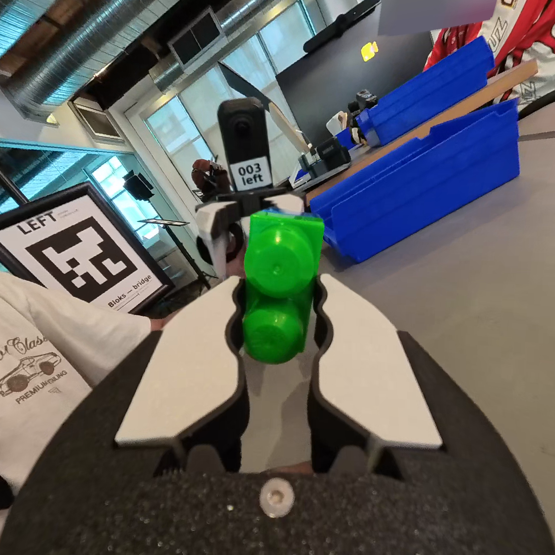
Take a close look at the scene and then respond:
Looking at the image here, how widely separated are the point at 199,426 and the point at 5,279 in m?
0.485

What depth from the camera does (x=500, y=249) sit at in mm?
304

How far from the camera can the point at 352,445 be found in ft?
0.208

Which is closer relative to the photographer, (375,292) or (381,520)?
(381,520)

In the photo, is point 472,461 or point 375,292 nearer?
point 472,461

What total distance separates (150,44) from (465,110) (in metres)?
4.616

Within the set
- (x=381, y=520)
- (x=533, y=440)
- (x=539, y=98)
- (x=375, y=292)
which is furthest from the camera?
(x=539, y=98)

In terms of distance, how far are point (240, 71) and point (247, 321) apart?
18.350 ft

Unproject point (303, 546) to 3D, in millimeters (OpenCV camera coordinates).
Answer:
(4, 41, 40)

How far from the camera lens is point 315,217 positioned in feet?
0.428

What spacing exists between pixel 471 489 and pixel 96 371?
0.507 m

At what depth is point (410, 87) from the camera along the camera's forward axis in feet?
2.424

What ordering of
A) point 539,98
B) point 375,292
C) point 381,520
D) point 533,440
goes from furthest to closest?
point 539,98
point 375,292
point 533,440
point 381,520

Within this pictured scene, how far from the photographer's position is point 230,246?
0.874 feet

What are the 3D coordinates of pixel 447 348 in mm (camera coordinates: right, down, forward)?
(137, 59, 224)

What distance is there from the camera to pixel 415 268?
0.361 m

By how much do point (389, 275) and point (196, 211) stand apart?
263 mm

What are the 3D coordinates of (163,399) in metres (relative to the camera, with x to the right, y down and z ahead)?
(-0.028, 0.030, 0.068)

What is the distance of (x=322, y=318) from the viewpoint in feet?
0.321

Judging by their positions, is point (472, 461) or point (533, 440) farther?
point (533, 440)

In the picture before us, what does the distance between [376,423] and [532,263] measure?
0.292m

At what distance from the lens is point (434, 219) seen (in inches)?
17.55

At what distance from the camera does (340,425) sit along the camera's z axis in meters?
0.065
